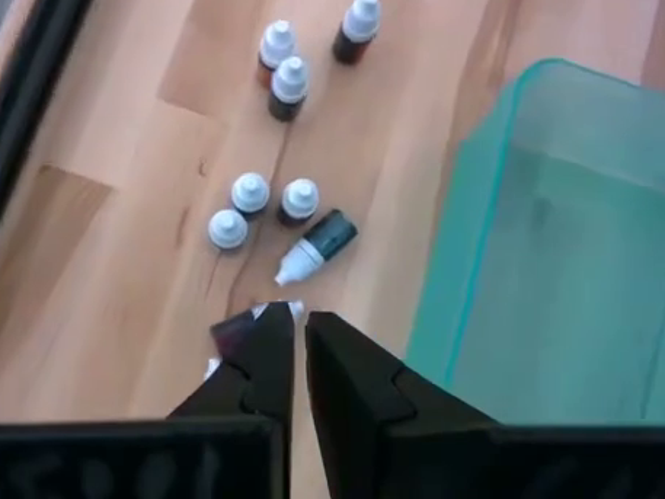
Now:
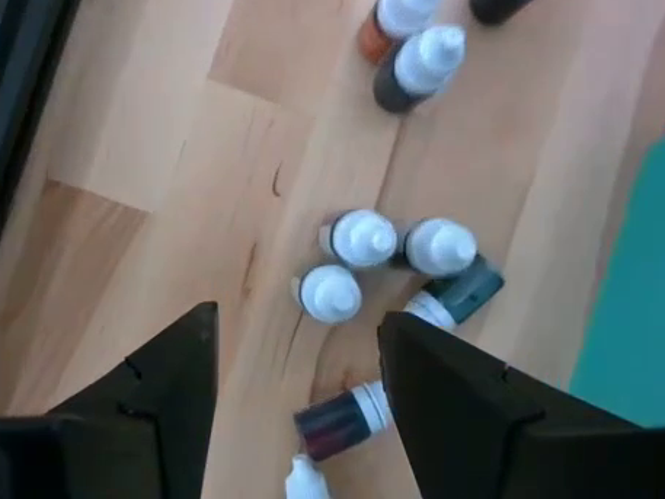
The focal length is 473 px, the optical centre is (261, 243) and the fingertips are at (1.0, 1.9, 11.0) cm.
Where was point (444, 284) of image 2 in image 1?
[313, 230]
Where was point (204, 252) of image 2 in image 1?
[151, 214]
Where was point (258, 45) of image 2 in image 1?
[190, 77]
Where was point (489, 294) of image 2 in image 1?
[347, 238]
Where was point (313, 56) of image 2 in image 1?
[227, 84]
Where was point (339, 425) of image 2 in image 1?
[240, 329]
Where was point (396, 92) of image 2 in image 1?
[277, 104]
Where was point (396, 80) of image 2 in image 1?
[274, 95]
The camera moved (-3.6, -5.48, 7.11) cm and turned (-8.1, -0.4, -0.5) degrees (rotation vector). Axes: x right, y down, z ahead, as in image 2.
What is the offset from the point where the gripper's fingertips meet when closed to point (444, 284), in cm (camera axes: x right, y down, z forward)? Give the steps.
Same point in image 1: (313, 230)
Lens distortion: small
Without the rotation = (313, 230) rotated by (8.1, 0.4, 0.5) degrees = (318, 163)
Shift in x = 318 - 444 = -126 px
Pixels from centre = 318 - 261 = 57 px
Depth = (focal length × move right - pixels from centre × move ahead) / shift = (473 × (-3.6) - 57 × 7.11) / (-126) = (-1702.8 - 405.27) / (-126) = -2108.07 / (-126) = 16.7 cm
Right of the camera = (x - centre x) × depth / focal length = (444 - 261) × 16.7 / 473 = 6.5 cm
Down from the camera = (y - centre y) × depth / focal length = (284 - 243) × 16.7 / 473 = 1.4 cm
From the fingertips = (right, down, depth) - fingertips = (6.5, 1.4, 16.7) - (1.0, 1.9, 11.0) = (5.5, -0.5, 5.7) cm
Between the fingers? no
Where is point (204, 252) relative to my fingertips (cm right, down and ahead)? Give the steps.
Same point in image 1: (151, 214)
Lens distortion: small
Without the rotation = (151, 214) rotated by (8.1, 0.4, 0.5) degrees = (153, 145)
Shift in y = 145 - 252 = -107 px
Pixels from centre = 145 - 243 = -98 px
Depth = (focal length × move down - pixels from centre × move ahead) / shift = (473 × (-5.48) - (-98) × 7.11) / (-107) = (-2592.04 - (-696.78)) / (-107) = -1895.26 / (-107) = 17.7 cm
Right of the camera = (x - centre x) × depth / focal length = (204 - 261) × 17.7 / 473 = -2.1 cm
Down from the camera = (y - centre y) × depth / focal length = (252 - 243) × 17.7 / 473 = 0.3 cm
From the fingertips = (right, down, depth) - fingertips = (-2.1, 0.3, 17.7) - (1.0, 1.9, 11.0) = (-3.1, -1.6, 6.7) cm
Between the fingers? no
